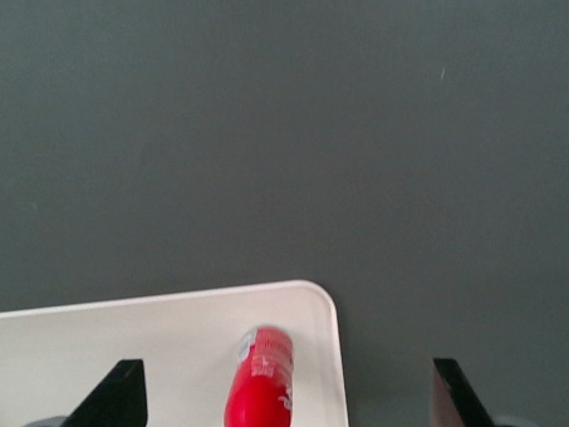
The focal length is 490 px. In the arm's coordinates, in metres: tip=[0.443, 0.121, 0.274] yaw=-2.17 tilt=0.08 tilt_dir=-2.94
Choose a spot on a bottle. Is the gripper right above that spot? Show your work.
Bottle: at (259, 401)
Going straight down, the gripper lands at: (284, 201)
Gap right in the picture ≈ -0.022 m
Gap up in the picture ≈ -0.124 m
Picture right, in the arm's axes = (cos(yaw), sin(yaw)) = (cos(-2.17), sin(-2.17)) = (-0.564, -0.826)
Picture up, in the arm's axes = (-sin(yaw), cos(yaw)) = (0.826, -0.564)
Move = gap right × picture right + gap up × picture up = -0.022 × (-0.564, -0.826) + (-0.124) × (0.826, -0.564) = (-0.090, 0.088) m
Goal = tip + move = (0.443, 0.121) + (-0.090, 0.088) = (0.353, 0.209) m
Distance to move = √((-0.090)² + 0.088²) = 0.126 m
Lined up (within 0.02 m)? 0.126 ≥ 0.02, so no
